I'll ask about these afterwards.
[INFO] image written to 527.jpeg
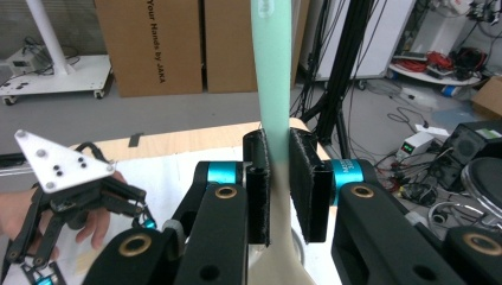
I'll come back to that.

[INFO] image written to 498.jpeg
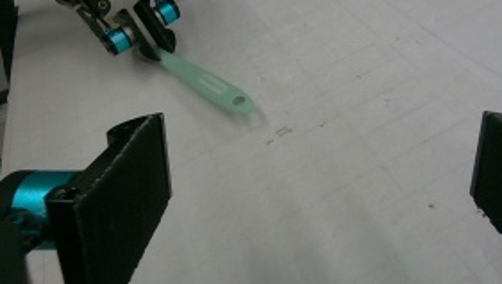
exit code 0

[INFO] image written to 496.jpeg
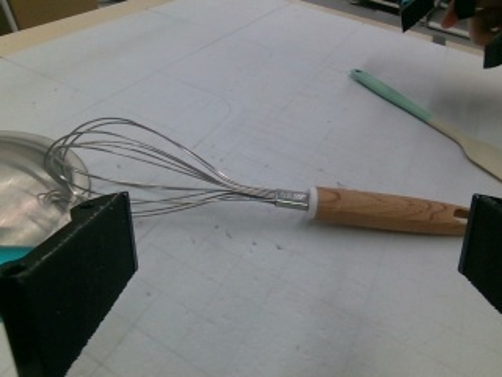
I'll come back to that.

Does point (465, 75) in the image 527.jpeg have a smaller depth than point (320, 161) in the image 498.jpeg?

No.

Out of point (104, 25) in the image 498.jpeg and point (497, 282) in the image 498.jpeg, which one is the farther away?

Point (104, 25) in the image 498.jpeg.

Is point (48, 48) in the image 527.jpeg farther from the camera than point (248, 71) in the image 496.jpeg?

Yes.

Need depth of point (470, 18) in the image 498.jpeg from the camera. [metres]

0.23 m.

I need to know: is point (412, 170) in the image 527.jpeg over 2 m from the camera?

No.

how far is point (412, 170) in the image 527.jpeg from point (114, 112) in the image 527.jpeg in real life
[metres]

1.91 m.

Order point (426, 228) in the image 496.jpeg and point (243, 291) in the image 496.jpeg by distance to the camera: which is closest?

Point (243, 291) in the image 496.jpeg.

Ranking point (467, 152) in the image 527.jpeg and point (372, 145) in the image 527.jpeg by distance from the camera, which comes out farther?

Point (372, 145) in the image 527.jpeg.

